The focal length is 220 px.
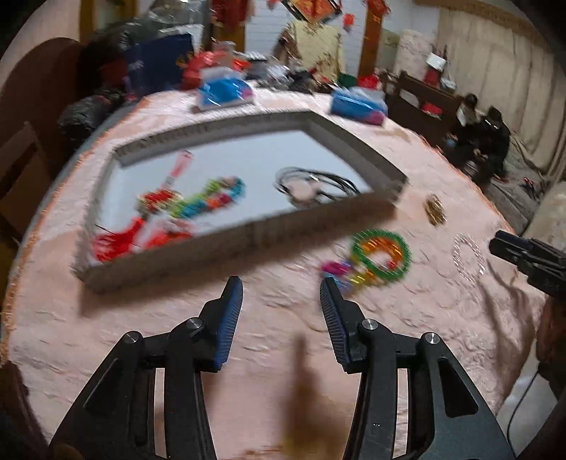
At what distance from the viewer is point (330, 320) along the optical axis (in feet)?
0.315

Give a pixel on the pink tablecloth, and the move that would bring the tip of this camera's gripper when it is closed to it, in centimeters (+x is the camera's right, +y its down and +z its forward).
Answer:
[248, 347], offset (-2.0, 4.0, -0.4)

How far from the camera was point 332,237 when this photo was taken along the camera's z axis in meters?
0.194

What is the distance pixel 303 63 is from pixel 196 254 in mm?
3035

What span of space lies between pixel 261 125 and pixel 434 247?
0.302 m

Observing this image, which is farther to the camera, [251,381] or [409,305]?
[409,305]

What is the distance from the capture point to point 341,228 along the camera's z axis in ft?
0.662

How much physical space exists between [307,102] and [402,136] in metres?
0.265

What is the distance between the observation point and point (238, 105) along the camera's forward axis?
45.2cm

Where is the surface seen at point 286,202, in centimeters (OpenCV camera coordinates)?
(0.6, -3.0, 22.0)

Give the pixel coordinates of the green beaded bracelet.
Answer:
[382,255]

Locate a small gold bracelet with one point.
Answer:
[435,211]

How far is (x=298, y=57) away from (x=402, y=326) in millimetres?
3038

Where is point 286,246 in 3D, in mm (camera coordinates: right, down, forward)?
(6, 12, 184)

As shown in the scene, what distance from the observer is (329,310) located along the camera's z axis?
0.326 feet

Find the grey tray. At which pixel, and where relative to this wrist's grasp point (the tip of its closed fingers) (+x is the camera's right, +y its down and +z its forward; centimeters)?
[248,234], offset (-2.3, -3.3, 2.6)

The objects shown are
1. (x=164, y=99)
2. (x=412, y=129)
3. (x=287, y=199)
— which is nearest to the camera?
(x=287, y=199)

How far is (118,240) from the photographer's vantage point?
0.507 feet

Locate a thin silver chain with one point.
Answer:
(469, 258)

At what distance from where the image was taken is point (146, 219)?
18.9 cm

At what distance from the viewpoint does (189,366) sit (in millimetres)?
55

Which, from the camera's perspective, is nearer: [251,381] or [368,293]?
[251,381]
